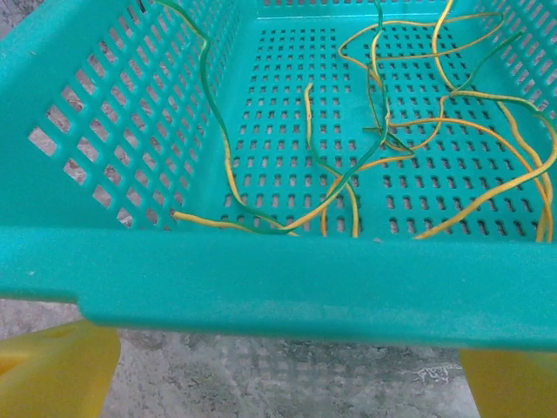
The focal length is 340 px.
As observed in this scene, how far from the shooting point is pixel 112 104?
0.135 meters

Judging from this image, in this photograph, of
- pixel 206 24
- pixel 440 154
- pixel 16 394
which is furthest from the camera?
pixel 206 24

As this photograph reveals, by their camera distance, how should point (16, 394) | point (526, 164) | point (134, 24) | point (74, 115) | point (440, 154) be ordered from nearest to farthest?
1. point (16, 394)
2. point (74, 115)
3. point (134, 24)
4. point (526, 164)
5. point (440, 154)

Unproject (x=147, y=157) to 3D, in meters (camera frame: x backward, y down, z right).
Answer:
(-0.170, -0.026, -0.068)

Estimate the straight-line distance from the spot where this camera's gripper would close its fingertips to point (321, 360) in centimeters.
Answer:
5.9

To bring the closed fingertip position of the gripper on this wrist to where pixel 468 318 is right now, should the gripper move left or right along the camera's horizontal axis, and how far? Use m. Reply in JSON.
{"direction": "right", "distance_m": 0.025}

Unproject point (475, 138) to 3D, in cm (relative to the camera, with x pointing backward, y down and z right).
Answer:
(-21.1, -4.4, 12.0)

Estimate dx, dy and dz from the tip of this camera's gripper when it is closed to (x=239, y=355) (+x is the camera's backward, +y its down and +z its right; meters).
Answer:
(-0.053, 0.028, -0.020)

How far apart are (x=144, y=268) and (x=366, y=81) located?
0.791 feet

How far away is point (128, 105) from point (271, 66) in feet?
0.528

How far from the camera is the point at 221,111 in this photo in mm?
236

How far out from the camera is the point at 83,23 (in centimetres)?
12.3

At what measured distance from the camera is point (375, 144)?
0.204 metres

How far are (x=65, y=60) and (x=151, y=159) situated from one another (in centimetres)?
6.3

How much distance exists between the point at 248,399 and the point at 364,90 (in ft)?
0.692

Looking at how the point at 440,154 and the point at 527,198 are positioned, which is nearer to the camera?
the point at 527,198

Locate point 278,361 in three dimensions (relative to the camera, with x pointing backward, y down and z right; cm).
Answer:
(-14.3, 6.4, -0.2)

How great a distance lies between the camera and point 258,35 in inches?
12.13

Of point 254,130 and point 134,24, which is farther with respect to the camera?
point 254,130

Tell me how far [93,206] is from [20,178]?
0.028 meters

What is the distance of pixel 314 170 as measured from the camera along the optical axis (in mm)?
204

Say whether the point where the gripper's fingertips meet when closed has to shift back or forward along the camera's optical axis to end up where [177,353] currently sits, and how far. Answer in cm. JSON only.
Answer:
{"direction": "forward", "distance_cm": 5.5}

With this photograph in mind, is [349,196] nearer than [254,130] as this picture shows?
Yes

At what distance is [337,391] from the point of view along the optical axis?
5.32 inches

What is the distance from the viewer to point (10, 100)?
0.307 feet

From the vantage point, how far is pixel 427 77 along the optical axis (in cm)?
25.1

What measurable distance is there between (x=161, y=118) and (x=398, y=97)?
163 mm
